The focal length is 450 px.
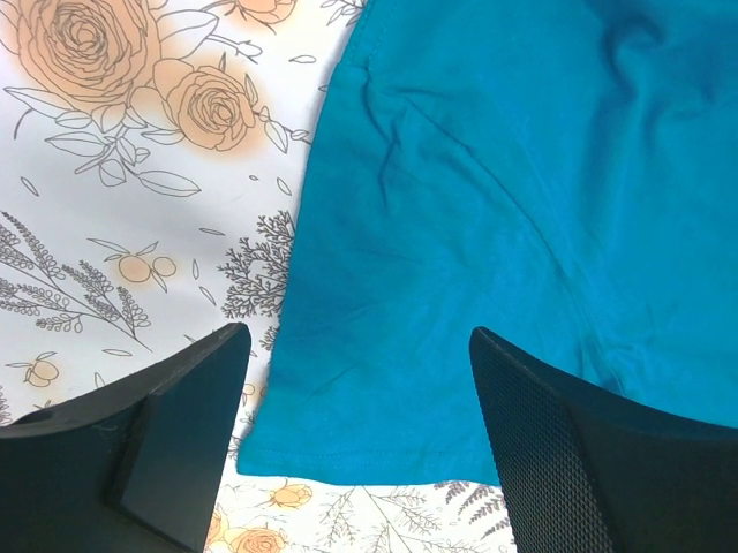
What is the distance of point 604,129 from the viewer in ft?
0.563

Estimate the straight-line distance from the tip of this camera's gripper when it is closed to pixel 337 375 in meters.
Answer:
0.058

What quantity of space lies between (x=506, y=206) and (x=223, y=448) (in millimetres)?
135

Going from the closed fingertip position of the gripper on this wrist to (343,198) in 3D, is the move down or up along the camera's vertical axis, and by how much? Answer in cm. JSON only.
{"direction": "up", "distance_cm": 4.9}

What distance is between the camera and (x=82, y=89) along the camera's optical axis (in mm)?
143

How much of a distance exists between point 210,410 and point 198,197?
0.082 metres

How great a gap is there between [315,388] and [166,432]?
0.117 metres

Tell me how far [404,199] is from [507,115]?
4.8cm

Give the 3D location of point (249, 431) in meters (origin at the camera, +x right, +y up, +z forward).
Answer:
(-0.051, -0.070, 0.210)

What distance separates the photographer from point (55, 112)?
0.474 ft

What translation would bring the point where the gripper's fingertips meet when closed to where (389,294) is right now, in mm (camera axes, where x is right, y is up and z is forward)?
(14, 12, 40)

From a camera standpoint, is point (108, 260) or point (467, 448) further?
point (467, 448)

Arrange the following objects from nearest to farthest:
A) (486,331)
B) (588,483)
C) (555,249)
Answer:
(588,483) < (486,331) < (555,249)

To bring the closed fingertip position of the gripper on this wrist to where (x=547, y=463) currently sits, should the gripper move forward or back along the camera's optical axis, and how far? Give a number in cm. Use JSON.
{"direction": "back", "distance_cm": 6.3}

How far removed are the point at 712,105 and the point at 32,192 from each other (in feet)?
0.830

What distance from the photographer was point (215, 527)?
23.2 centimetres

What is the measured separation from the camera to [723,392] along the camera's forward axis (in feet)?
0.807

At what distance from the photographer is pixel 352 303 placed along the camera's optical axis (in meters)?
0.189

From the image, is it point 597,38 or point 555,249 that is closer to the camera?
point 597,38

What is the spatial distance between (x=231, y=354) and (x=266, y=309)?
0.054 metres

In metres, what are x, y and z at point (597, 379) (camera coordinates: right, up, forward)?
(0.120, -0.050, 0.227)

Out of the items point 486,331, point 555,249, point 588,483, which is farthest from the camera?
point 555,249

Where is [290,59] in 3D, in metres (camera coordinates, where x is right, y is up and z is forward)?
(-0.023, 0.073, 0.148)

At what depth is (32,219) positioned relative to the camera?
0.516ft

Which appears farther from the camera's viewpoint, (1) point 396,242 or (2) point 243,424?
(2) point 243,424

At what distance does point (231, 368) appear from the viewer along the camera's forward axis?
13.2cm

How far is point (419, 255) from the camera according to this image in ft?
0.604
